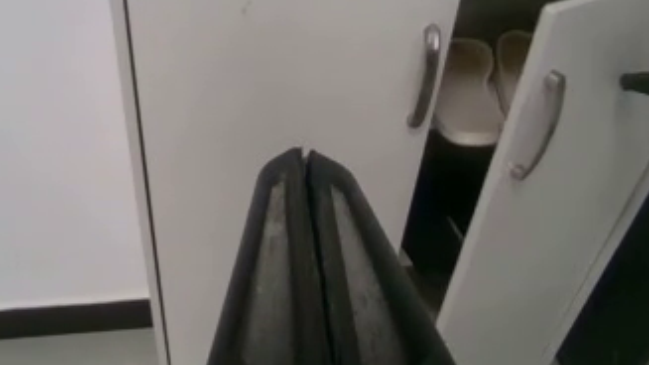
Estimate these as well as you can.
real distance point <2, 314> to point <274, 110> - 782 mm
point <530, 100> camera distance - 512 mm
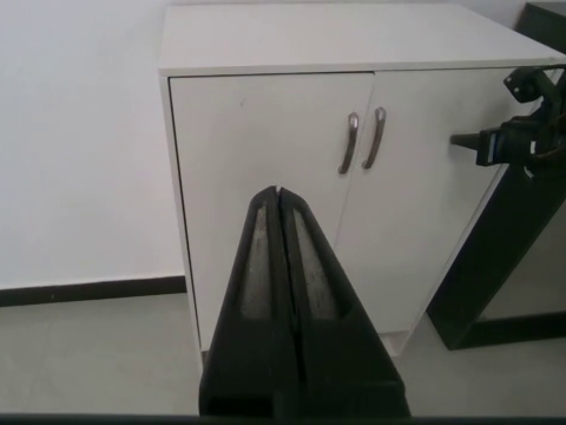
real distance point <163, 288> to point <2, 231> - 455 mm
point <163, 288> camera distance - 1142 mm
